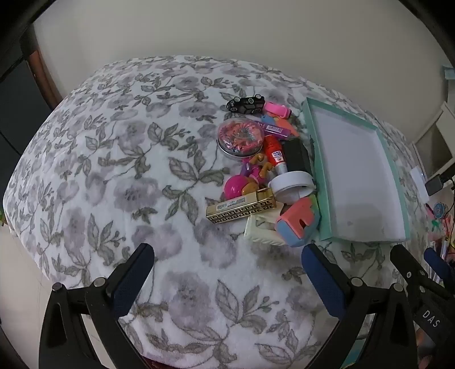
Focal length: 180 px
Imagine sliding the gold patterned box at <258, 201> to where the black toy car at <244, 105> is: how far left/right, up/down and forward/back does it go, by the camera's axes? No need to be exact. -> left by 1 mm, up by 166 mm, forward by 103 mm
Hey, can you tell me if the gold patterned box at <258, 201> is narrower than 47 mm? Yes or no? -> yes
